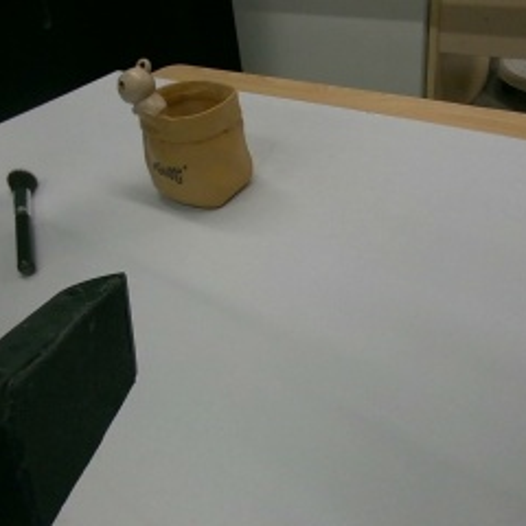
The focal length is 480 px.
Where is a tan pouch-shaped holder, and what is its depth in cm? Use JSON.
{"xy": [193, 147], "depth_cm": 34.0}
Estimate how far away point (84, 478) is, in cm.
21.4
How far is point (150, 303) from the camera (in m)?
0.30
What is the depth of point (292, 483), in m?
0.20
